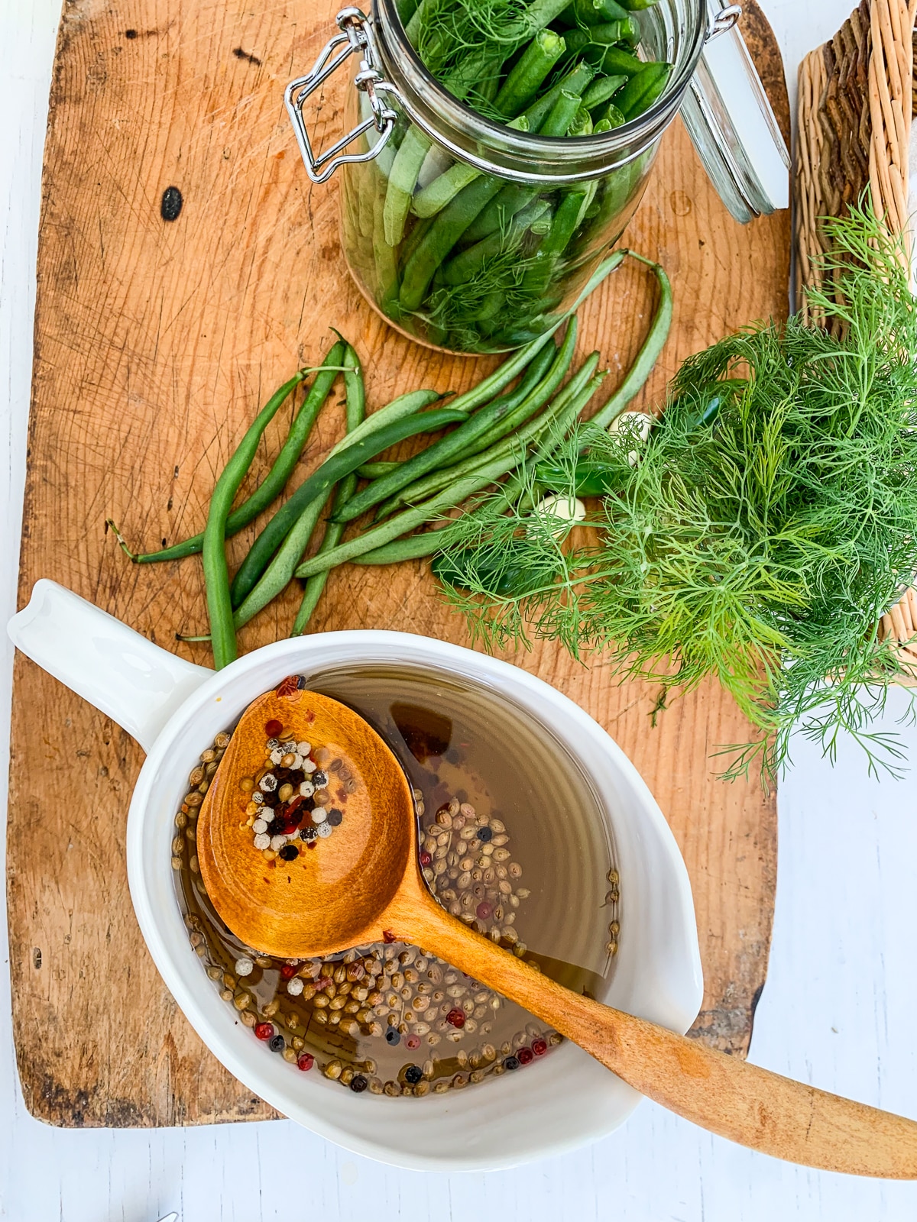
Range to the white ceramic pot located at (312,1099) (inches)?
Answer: 14.7
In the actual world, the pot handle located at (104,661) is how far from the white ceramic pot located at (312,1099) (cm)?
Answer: 14.4
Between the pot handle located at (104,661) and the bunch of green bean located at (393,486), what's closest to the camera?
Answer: pot handle
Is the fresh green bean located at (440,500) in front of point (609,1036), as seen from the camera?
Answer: no
